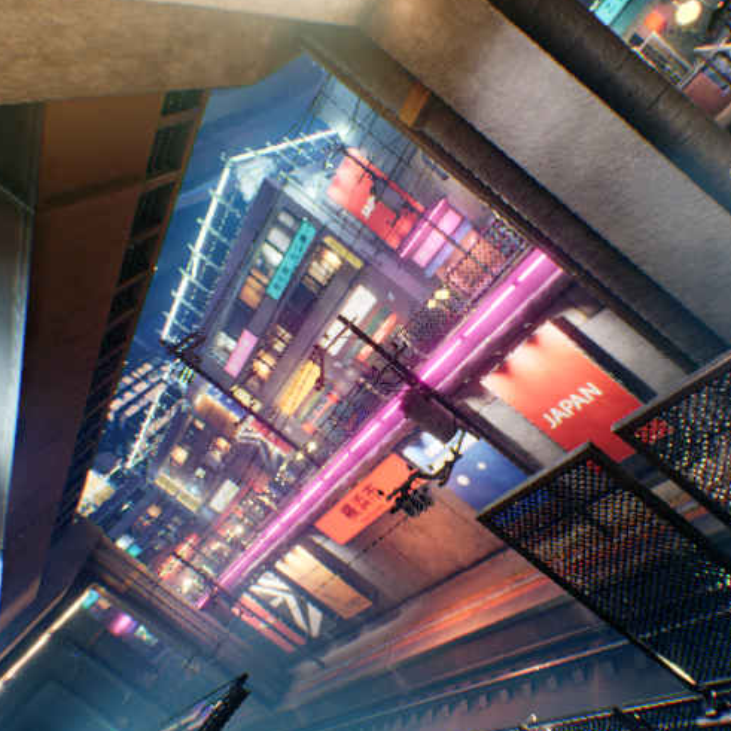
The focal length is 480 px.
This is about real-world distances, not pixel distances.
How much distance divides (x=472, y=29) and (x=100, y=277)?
27.4 ft

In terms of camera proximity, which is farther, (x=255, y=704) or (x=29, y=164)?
(x=255, y=704)

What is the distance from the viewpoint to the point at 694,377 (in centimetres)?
250

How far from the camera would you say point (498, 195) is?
32.6ft

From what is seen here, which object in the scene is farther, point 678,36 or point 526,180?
point 678,36

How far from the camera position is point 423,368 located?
15.2m

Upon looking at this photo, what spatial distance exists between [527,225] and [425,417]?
5.35 meters

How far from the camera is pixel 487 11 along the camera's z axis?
24.2 ft

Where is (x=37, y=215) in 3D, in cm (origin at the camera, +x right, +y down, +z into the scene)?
(-488, -226, 747)

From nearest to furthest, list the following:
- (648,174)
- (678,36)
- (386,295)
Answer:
(648,174) → (678,36) → (386,295)

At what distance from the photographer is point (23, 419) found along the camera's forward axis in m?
11.4

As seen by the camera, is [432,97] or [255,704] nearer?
[432,97]

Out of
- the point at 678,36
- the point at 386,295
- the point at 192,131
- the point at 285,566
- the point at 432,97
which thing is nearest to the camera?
the point at 432,97

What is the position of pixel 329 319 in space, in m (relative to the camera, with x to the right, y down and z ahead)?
(-2.05, -2.83, 29.17)

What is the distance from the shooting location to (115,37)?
5.33 meters

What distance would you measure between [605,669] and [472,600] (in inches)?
230

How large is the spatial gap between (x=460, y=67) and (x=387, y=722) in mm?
22175

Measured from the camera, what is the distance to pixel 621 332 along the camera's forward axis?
1176cm

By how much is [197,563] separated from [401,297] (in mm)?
50501

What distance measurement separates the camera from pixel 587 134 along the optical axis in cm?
766

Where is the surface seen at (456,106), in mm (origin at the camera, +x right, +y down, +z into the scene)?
(1634, -4579, 8256)

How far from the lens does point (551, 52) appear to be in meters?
7.61

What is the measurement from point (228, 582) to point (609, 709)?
28.1m
